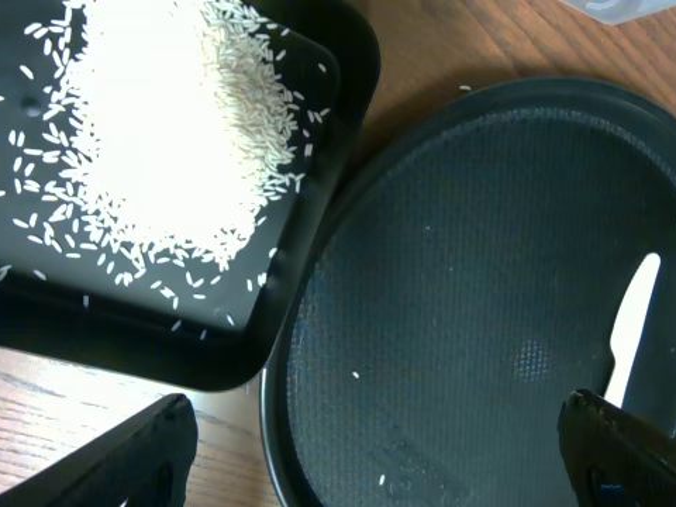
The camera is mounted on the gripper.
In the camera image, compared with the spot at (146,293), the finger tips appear lower.
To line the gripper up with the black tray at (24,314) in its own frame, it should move 163 millimetres to the left and 45 millimetres down.
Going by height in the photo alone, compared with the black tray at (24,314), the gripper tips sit lower.
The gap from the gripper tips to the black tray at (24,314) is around 198 millimetres.
